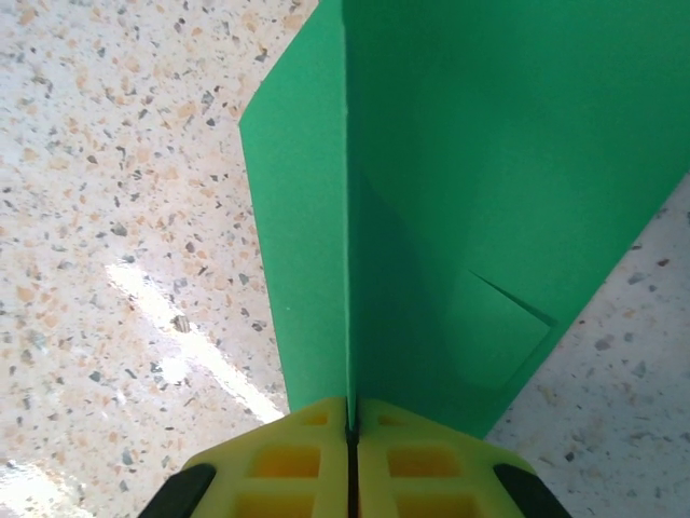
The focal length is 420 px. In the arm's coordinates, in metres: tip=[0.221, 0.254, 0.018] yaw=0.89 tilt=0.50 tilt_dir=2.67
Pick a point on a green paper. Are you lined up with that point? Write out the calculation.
Green paper: at (444, 221)
Spot straight below the gripper: (356, 408)
Gap right in the picture ≈ 0.022 m
Gap up in the picture ≈ 0.045 m
Picture right, in the arm's axes = (cos(yaw), sin(yaw)) = (cos(0.89), sin(0.89)) = (0.629, 0.777)
Picture up, in the arm's axes = (-sin(yaw), cos(yaw)) = (-0.777, 0.629)
Move = gap right * picture right + gap up * picture up = 0.022 * (0.629, 0.777) + 0.045 * (-0.777, 0.629) = (-0.021, 0.045) m
Target = tip + move = (0.221, 0.254) + (-0.021, 0.045) = (0.200, 0.299) m
Distance to move = sqrt((-0.021)^2 + 0.045^2) = 0.050 m
Lined up (within 0.02 m)? 0.050 >= 0.02, so no
